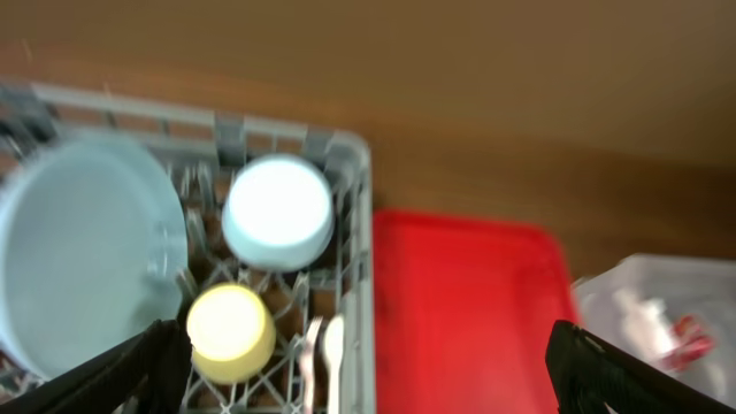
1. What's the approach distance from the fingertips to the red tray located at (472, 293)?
The forward distance from the fingertips along the gripper's axis to the red tray located at (472, 293) is 30.4 cm.
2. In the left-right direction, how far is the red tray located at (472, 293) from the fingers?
To line the gripper up with the red tray located at (472, 293), it needs to move 13.1 cm to the right.
